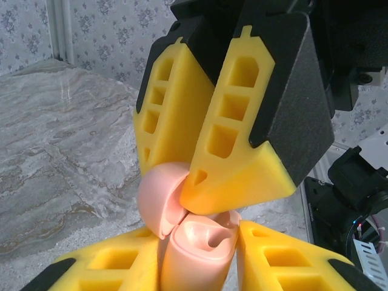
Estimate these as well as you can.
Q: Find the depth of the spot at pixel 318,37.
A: ~3.2 inches.
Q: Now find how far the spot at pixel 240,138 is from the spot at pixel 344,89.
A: ~2.6 inches.
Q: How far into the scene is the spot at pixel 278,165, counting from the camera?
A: ~2.7 inches.
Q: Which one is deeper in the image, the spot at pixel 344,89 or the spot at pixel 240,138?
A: The spot at pixel 344,89.
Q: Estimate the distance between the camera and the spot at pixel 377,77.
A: ~3.6 inches.
